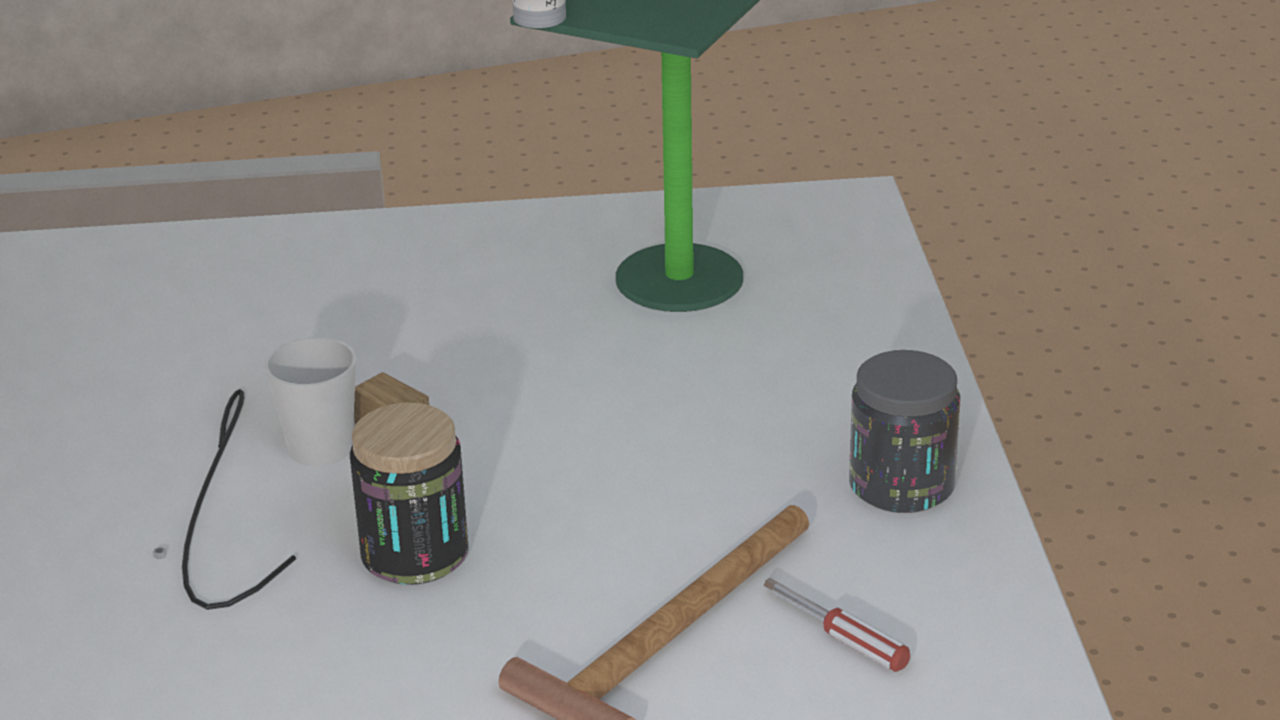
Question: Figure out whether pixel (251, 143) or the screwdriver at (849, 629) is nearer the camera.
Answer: the screwdriver at (849, 629)

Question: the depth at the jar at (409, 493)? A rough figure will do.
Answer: 1.7 m

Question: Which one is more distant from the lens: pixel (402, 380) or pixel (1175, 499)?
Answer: pixel (1175, 499)

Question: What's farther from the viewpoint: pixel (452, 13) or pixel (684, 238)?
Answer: pixel (452, 13)

